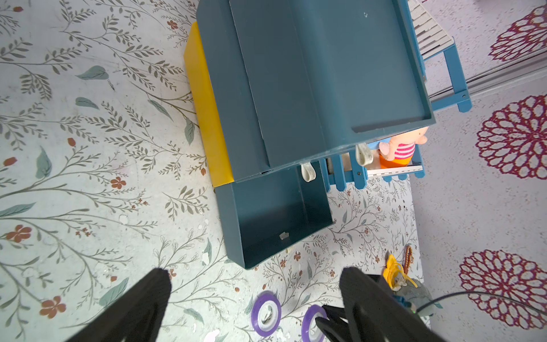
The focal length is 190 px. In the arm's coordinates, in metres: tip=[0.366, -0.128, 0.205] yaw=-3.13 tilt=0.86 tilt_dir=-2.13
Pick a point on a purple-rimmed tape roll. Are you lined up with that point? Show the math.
Purple-rimmed tape roll: pixel (266, 301)
Going straight down, the gripper lands at: (182, 239)
Gap right in the image ≈ 0.133 m
Gap up in the image ≈ -0.096 m
Image right, in the arm's axes = (cos(yaw), sin(yaw)) = (cos(-3.13), sin(-3.13)) = (-1.000, -0.012)
Image up, in the arm's axes = (-sin(yaw), cos(yaw)) = (0.012, -1.000)
Move = gap right * image right + gap up * image up = 0.133 * (-1.000, -0.012) + (-0.096) * (0.012, -1.000) = (-0.134, 0.094) m
New position = tip + move = (0.366, -0.128) + (-0.134, 0.094) = (0.232, -0.034) m
Length of the move = sqrt((-0.134)^2 + 0.094^2) = 0.164 m
Lined up (within 0.02 m)? 0.164 >= 0.02, so no
